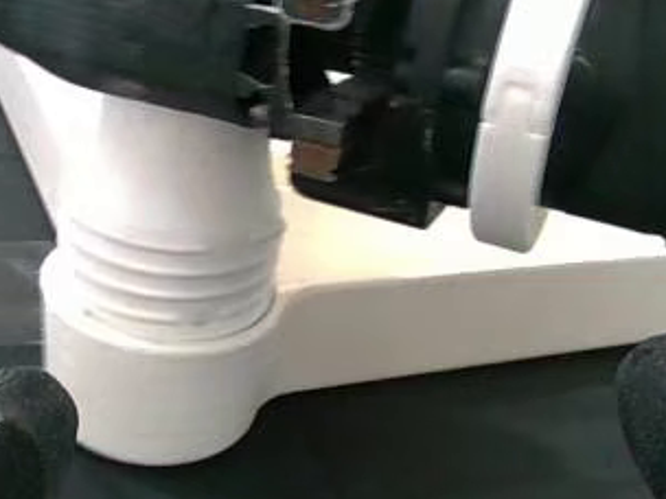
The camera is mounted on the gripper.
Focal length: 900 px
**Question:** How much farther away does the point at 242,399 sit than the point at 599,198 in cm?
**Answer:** 8.2 centimeters

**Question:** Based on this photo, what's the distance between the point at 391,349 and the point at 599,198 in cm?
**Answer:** 12.6 centimeters

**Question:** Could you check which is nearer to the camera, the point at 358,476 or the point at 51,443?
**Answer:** the point at 51,443

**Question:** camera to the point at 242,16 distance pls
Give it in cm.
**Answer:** 13.7 centimeters

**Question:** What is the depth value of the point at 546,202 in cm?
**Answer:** 14.0 centimeters

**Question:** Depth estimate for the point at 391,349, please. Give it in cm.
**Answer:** 25.3 centimeters

